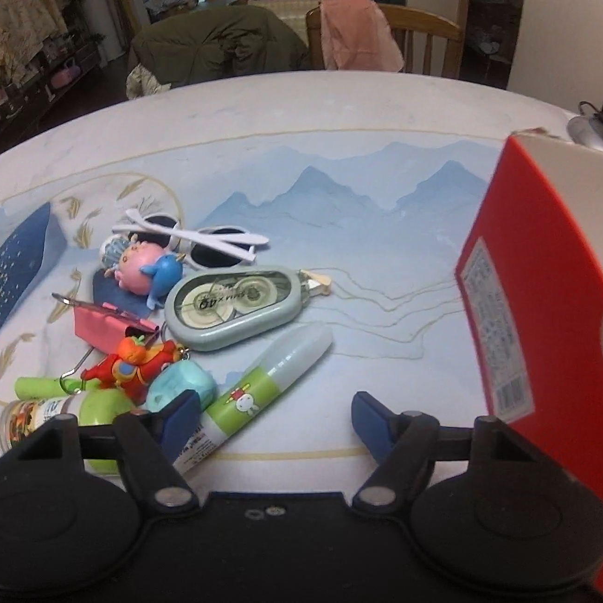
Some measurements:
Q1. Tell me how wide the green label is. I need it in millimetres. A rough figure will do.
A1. 18

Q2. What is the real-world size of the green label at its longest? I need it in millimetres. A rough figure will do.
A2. 35

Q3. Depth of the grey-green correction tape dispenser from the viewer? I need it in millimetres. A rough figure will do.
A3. 197

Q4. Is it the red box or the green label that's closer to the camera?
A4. red box

